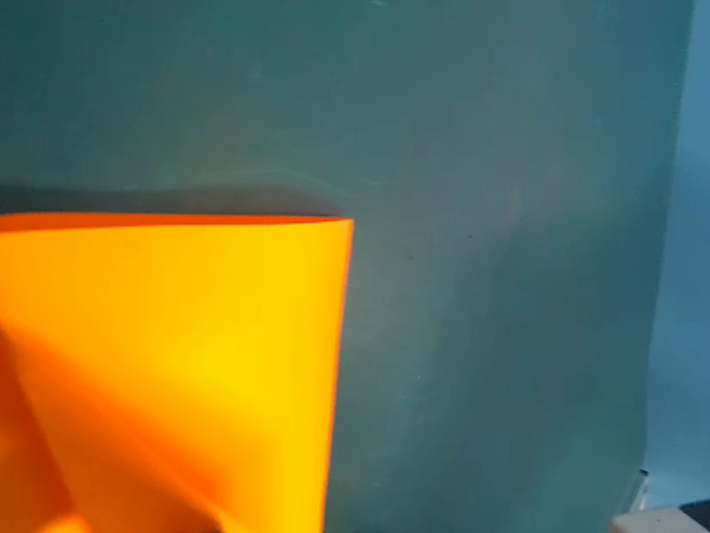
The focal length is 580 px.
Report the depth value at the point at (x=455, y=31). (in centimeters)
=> 18.5 cm
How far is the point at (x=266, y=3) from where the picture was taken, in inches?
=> 4.5 in
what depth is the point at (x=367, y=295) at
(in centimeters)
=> 17.0 cm
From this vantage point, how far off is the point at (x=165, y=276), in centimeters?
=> 10.1 cm
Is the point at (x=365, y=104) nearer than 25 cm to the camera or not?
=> yep
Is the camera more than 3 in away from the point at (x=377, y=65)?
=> yep
